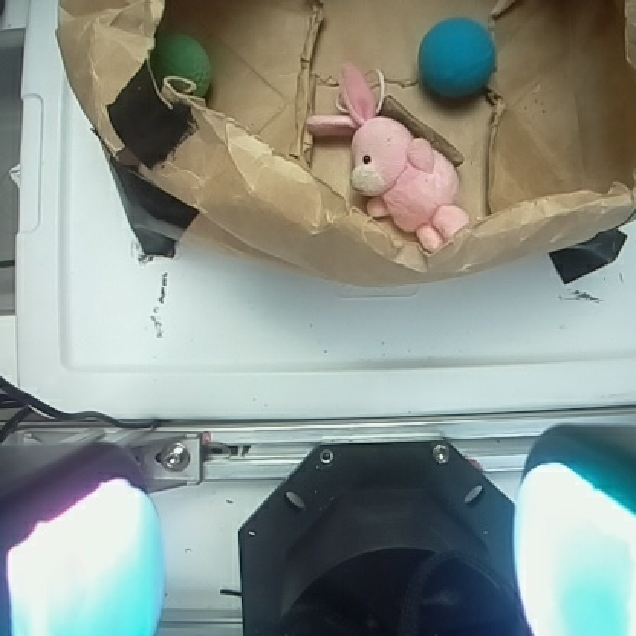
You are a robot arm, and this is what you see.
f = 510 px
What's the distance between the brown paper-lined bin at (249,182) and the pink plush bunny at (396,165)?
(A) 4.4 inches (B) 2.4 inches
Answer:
(A)
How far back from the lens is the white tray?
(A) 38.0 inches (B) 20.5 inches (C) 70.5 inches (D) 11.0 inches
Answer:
(D)
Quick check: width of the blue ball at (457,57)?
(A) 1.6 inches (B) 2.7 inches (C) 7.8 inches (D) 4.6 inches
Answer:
(A)
